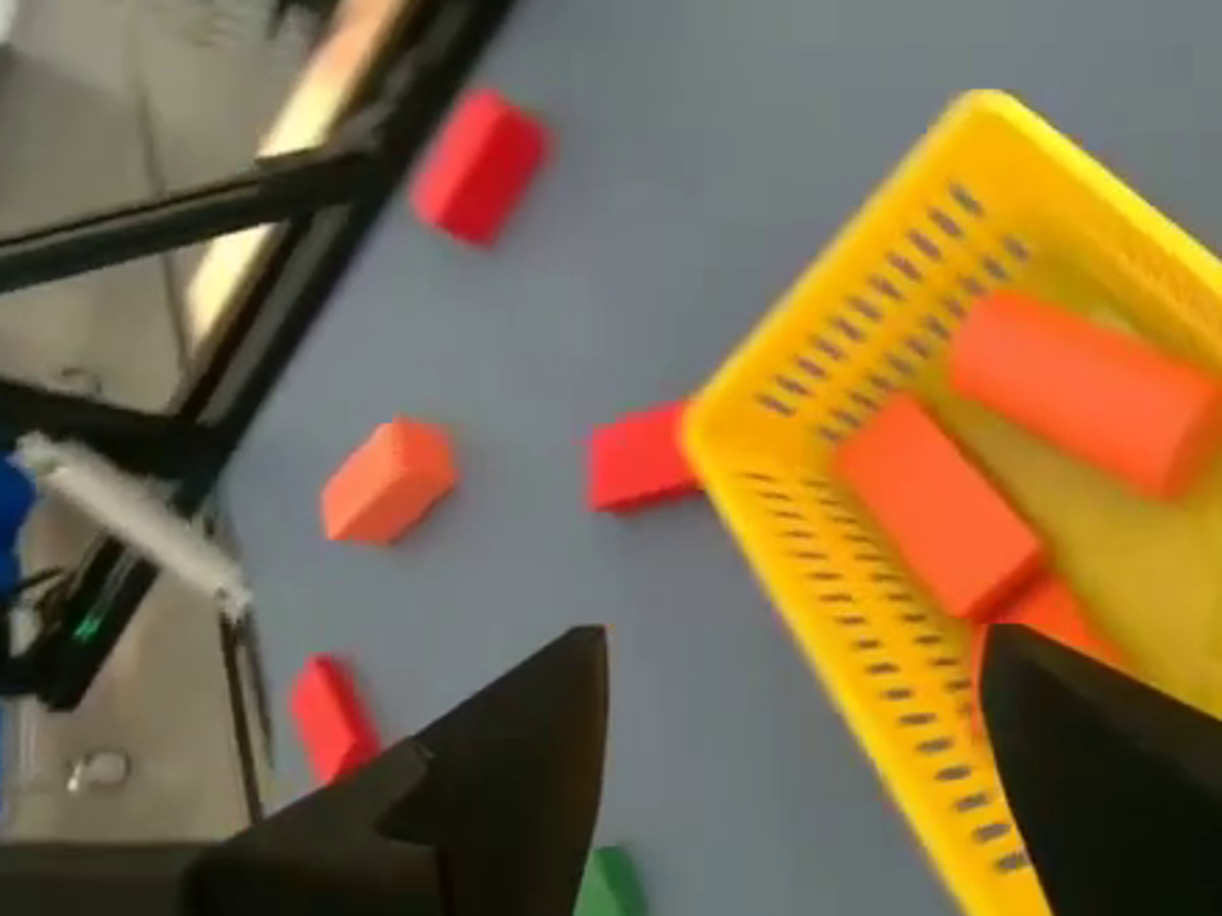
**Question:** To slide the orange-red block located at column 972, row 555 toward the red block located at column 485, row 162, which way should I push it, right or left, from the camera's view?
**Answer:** Left.

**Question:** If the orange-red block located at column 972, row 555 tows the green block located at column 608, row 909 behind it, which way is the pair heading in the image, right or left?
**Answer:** Right.

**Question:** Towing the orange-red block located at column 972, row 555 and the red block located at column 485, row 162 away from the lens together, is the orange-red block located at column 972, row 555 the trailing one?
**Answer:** Yes.

